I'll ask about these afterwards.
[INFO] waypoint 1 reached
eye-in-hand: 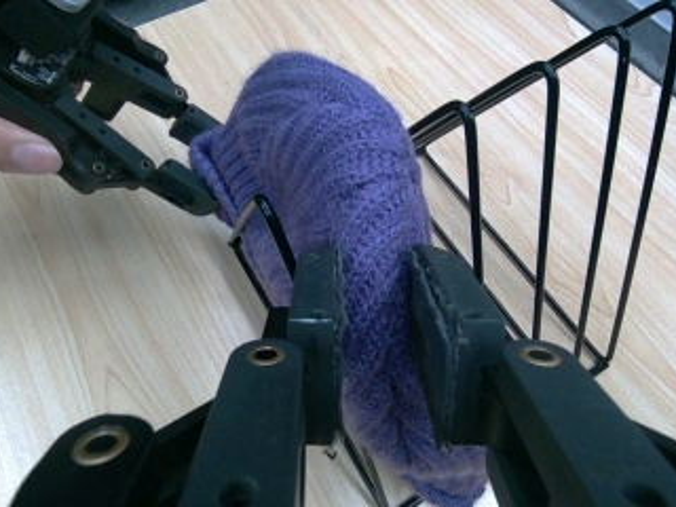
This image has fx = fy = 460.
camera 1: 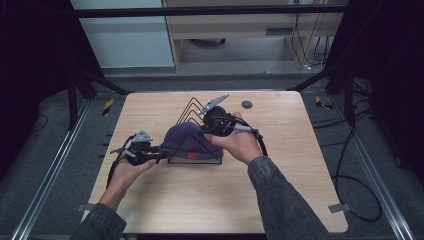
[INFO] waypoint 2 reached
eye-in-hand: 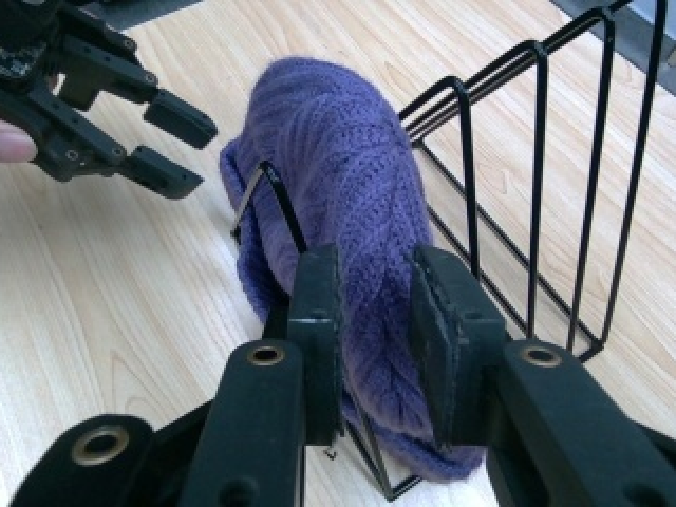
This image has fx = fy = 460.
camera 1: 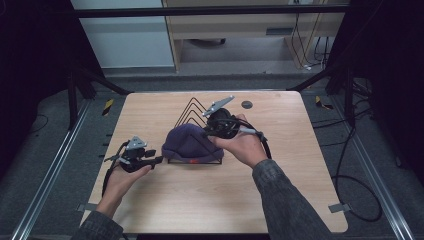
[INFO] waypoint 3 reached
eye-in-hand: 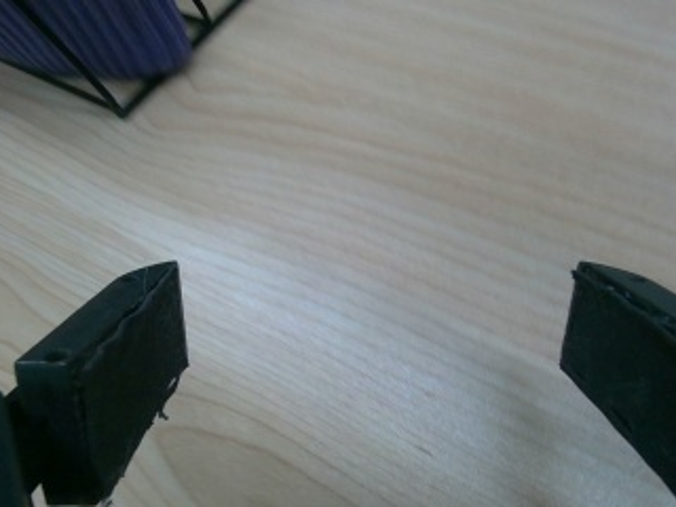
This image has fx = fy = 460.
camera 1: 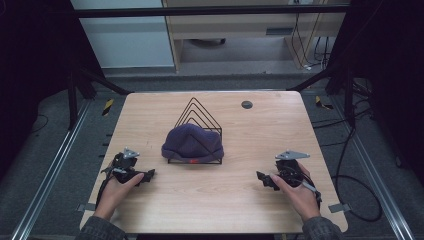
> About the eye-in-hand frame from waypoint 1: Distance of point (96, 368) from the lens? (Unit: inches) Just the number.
10.6
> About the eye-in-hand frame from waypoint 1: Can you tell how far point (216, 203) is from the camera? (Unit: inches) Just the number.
9.4
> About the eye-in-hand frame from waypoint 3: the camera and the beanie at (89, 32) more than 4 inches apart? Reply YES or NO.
YES
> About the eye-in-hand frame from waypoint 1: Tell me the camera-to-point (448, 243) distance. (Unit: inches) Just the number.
12.1
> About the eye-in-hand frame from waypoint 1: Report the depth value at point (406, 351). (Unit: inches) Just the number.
3.8
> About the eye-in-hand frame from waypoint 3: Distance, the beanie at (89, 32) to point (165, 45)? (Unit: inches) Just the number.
1.1
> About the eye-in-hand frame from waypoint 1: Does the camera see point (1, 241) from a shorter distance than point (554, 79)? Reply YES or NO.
NO
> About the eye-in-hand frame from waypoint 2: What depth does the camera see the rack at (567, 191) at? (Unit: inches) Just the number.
13.2
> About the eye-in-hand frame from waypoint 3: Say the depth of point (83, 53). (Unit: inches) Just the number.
7.6
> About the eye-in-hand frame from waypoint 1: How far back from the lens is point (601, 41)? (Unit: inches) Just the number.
6.0
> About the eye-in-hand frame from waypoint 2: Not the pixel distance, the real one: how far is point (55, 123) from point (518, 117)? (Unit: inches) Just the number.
12.6
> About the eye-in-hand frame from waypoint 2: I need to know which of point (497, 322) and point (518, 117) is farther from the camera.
point (518, 117)
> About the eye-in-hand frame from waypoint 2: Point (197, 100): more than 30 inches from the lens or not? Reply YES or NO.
NO
